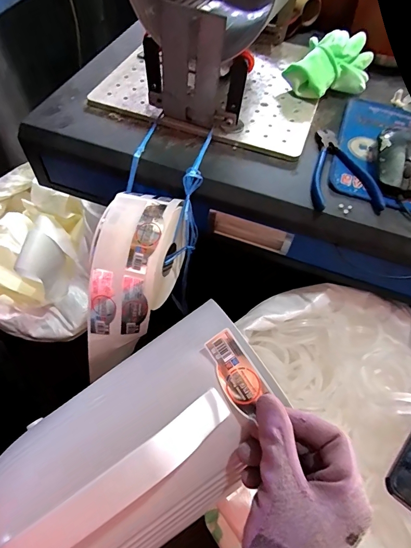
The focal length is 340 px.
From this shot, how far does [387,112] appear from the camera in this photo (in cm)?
49.7

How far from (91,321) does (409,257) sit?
0.367 meters

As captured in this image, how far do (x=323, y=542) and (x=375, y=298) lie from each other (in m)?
0.315

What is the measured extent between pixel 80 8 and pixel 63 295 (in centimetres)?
104.3

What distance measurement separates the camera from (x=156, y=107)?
452 mm

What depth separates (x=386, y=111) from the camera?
49.8 cm

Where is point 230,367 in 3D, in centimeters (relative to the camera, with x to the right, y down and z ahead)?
(2.0, 7.6, 28.0)

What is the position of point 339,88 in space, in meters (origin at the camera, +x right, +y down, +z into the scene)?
(0.196, -0.271, 0.503)

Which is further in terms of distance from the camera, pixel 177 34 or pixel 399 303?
pixel 399 303

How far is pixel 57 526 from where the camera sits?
21.9cm

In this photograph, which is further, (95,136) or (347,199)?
(95,136)

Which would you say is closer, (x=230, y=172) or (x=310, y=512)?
(x=310, y=512)

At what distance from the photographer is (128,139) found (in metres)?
0.436

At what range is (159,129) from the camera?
449 millimetres

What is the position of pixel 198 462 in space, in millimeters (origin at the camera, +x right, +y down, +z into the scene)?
(-6, 149, 272)

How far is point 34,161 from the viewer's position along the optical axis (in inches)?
18.88

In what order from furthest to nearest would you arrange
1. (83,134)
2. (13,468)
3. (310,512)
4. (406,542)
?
1. (83,134)
2. (406,542)
3. (13,468)
4. (310,512)

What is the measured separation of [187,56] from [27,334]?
1.679 ft

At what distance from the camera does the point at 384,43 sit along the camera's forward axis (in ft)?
1.805

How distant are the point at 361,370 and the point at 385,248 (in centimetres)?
15.8

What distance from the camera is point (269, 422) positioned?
0.247 m

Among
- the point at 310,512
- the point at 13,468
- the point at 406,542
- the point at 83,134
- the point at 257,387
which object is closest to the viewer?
the point at 310,512

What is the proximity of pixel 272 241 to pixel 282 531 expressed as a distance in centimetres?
29.8
